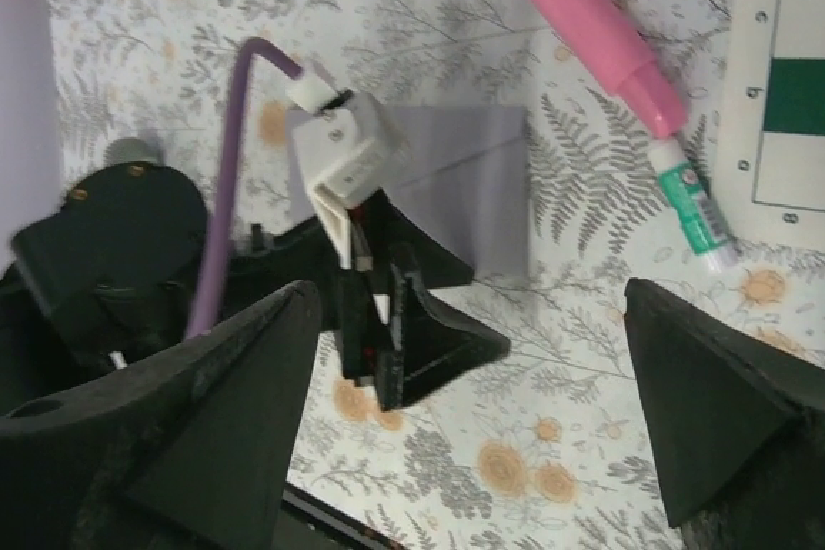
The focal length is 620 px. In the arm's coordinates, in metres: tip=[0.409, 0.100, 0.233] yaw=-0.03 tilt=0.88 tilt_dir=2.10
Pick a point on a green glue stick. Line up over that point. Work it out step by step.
Green glue stick: at (710, 239)
Where the gripper would land: (689, 194)
Offset right in the picture ≈ 0.012 m
Offset up in the picture ≈ -0.024 m
Picture right, in the arm's axes = (cos(yaw), sin(yaw)) = (cos(-0.03), sin(-0.03)) = (1.000, -0.030)
Picture up, in the arm's axes = (-sin(yaw), cos(yaw)) = (0.030, 1.000)
Move = offset right × picture right + offset up × picture up = 0.012 × (1.000, -0.030) + (-0.024) × (0.030, 1.000) = (0.011, -0.024) m
Target = tip + move = (0.409, 0.100) + (0.011, -0.024) = (0.420, 0.076) m
Distance to move = √(0.011² + (-0.024)²) = 0.026 m
Lined up to begin with (within 0.02 m)? 0.026 ≥ 0.02, so no
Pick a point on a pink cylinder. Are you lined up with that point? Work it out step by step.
Pink cylinder: at (613, 42)
Where the gripper would land: (689, 194)
Offset right in the picture ≈ -0.040 m
Offset up in the picture ≈ 0.078 m
Picture right, in the arm's axes = (cos(yaw), sin(yaw)) = (cos(-0.03), sin(-0.03)) = (1.000, -0.030)
Picture up, in the arm's axes = (-sin(yaw), cos(yaw)) = (0.030, 1.000)
Move = offset right × picture right + offset up × picture up = -0.040 × (1.000, -0.030) + 0.078 × (0.030, 1.000) = (-0.038, 0.079) m
Target = tip + move = (0.409, 0.100) + (-0.038, 0.079) = (0.371, 0.179) m
Distance to move = √((-0.038)² + 0.079²) = 0.088 m
Lined up (within 0.02 m)? 0.088 ≥ 0.02, so no
